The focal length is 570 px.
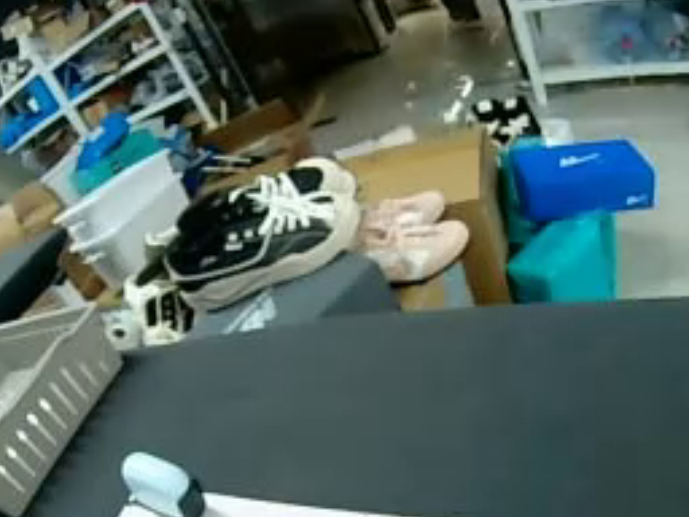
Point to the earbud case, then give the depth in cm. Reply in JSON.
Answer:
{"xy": [154, 477], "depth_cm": 32.7}

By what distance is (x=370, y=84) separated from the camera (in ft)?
13.934

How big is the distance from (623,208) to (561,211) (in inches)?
6.27

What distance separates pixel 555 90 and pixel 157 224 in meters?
2.286

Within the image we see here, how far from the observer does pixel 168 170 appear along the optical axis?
78.09 inches

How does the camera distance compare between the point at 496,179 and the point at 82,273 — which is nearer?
the point at 496,179

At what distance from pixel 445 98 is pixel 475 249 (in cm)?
242.9

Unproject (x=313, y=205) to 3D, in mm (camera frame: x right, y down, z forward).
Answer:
(-45, -79, 846)

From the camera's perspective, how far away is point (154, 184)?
1.933 meters

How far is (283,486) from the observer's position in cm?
35.3

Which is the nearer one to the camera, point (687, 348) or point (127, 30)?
point (687, 348)

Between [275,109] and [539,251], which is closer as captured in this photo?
[539,251]

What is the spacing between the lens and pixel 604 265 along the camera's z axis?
1.297 metres

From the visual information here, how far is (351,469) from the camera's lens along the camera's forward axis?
343 mm

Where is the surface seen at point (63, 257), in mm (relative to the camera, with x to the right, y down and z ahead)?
(-963, -54, 1809)

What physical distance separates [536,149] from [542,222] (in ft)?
0.672

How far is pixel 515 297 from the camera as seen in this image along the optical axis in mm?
1248

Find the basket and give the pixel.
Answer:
[1,407]

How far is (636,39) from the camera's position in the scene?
257.5 cm
